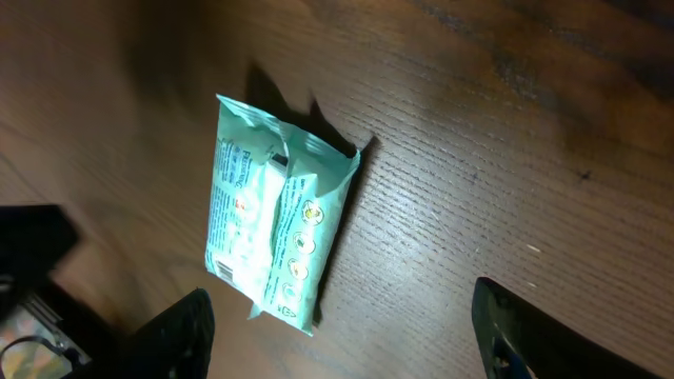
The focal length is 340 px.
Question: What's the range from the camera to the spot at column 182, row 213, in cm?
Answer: around 24.6 centimeters

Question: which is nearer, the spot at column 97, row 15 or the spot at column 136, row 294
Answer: the spot at column 97, row 15

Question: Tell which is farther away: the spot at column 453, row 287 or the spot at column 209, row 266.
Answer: the spot at column 209, row 266

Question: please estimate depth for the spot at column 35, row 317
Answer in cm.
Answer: around 40.3 centimeters

